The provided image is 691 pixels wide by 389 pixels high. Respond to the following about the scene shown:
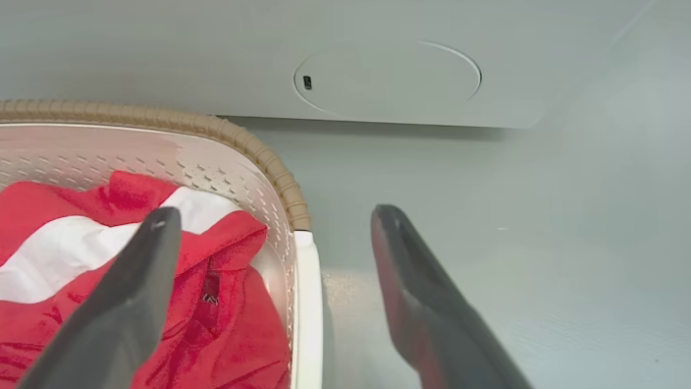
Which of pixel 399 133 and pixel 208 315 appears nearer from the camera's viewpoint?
pixel 208 315

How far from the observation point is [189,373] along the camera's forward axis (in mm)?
220

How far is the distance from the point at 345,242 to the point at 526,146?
0.14m

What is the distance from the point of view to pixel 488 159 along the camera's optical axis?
1.133 feet

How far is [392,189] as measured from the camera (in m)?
0.34

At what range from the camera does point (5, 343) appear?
22.9cm

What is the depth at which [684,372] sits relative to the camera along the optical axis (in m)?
0.30

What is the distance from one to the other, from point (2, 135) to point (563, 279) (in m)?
0.35

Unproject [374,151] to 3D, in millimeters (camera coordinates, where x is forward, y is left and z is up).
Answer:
(353, -20, 31)

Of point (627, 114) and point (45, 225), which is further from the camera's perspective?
point (627, 114)

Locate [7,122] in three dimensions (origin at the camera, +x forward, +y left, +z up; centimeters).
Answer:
(24.4, 18.4, 4.0)

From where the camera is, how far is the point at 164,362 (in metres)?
0.22

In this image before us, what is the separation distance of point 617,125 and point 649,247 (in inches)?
3.32

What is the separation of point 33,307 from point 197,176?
0.377 ft

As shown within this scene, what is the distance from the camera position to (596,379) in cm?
29.9

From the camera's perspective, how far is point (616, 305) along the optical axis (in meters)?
0.31

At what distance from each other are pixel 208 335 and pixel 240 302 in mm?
23

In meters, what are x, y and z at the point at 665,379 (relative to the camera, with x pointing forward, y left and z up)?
(0.295, -0.188, -0.109)

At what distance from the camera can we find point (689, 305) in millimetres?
307

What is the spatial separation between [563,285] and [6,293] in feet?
1.08
